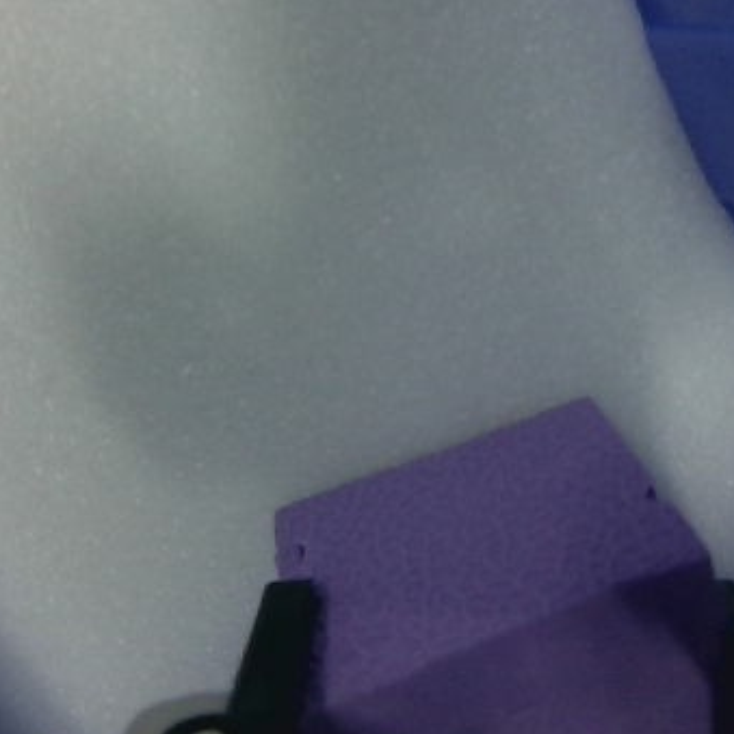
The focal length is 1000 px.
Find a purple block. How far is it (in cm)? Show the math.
Pixel: (522, 603)
Endpoints: (326, 600), (714, 594)
Size in the image = √((714 − 326)² + (600 − 594)²) = 388 px
Actual size ≈ 5.4 cm
Distance = focal length × actual size ÷ size in the image = 1000 × 5.4 ÷ 388 = 13.9 cm
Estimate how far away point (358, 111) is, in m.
0.166
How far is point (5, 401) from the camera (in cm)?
17.1
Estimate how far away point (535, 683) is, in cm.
12.9
